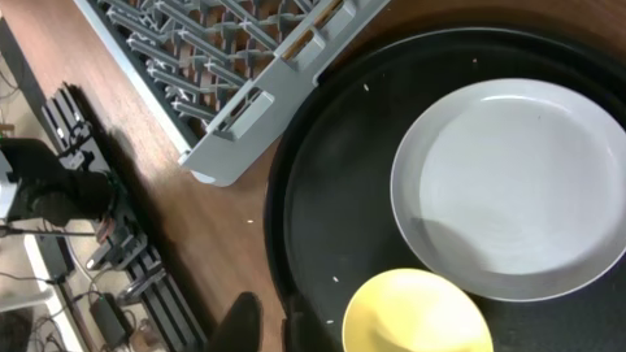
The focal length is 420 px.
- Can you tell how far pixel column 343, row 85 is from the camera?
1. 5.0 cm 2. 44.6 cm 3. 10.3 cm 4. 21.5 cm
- 2
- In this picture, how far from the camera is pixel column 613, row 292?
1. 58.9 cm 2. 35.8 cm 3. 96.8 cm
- 2
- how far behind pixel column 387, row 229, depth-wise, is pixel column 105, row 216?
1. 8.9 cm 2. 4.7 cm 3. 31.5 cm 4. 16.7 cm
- 1
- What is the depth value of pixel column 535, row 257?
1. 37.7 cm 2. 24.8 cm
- 1
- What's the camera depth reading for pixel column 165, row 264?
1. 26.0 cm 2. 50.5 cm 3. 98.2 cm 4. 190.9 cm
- 2
